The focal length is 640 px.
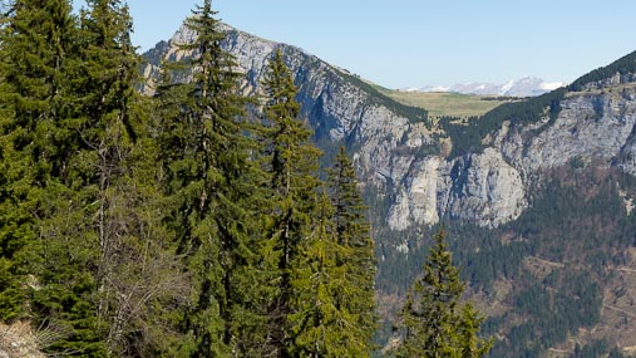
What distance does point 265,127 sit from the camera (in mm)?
30142

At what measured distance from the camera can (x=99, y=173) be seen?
28524 mm

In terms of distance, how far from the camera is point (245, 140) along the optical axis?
1180 inches

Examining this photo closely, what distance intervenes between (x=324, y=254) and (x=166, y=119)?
11003 millimetres

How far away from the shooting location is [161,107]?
31.8 meters

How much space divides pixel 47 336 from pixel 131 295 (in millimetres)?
4280

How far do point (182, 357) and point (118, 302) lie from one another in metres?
4.20

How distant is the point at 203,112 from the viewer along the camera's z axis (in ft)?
95.0

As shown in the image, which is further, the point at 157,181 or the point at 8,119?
the point at 157,181

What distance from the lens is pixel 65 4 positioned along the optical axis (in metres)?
29.8

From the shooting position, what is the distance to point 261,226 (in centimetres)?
3109

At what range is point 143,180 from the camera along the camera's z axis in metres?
29.9

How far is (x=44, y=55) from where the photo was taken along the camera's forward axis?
29244mm

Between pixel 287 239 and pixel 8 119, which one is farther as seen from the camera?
pixel 287 239

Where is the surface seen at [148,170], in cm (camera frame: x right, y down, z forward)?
(-837, -43, 3098)

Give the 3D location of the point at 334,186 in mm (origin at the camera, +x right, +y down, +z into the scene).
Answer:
(991, 451, 46031)

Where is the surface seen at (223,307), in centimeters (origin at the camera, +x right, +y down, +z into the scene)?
(-446, 588, 3023)

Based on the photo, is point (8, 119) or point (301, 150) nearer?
point (8, 119)

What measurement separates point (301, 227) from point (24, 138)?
13.5m

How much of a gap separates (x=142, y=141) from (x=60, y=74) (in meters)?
5.11

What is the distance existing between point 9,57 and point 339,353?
20.8 m
